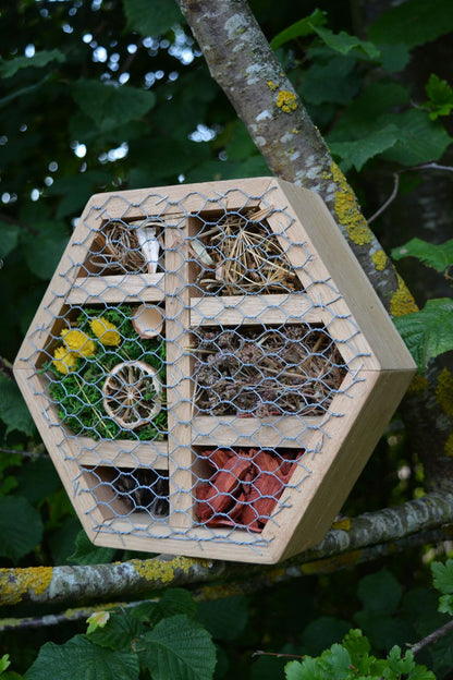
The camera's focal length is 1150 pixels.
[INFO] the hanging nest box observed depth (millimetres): 899
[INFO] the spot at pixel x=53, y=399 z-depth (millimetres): 959
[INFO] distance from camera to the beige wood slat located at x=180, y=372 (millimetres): 902
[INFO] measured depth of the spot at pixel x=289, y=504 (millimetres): 862
